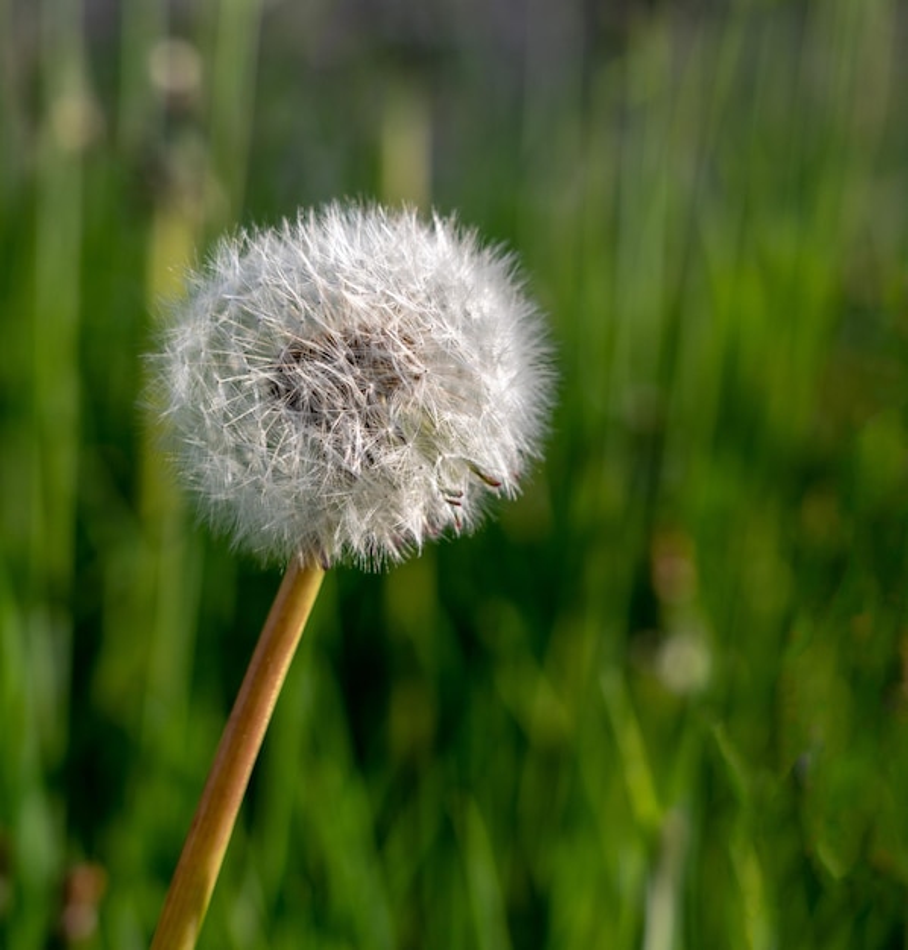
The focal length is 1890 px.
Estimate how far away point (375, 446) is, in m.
0.214
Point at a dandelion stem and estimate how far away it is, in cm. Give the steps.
Pixel: (234, 759)
Opposite edges: (167, 947), (307, 565)
Size in pixels = √((307 - 167)² + (947 - 565)²) = 407 px
Actual size ≈ 4.2 cm
Distance from the camera = focal length · actual size / size in pixels = 1890 · 4.2 / 407 = 19.5 cm
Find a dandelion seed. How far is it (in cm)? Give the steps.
Pixel: (354, 384)
Opposite edges: (175, 430), (542, 339)
Size in pixels = √((542 - 175)² + (430 - 339)²) = 378 px
Actual size ≈ 4.4 cm
Distance from the camera = focal length · actual size / size in pixels = 1890 · 4.4 / 378 = 22.0 cm
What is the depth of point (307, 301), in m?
0.217
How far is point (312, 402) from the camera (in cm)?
21.6
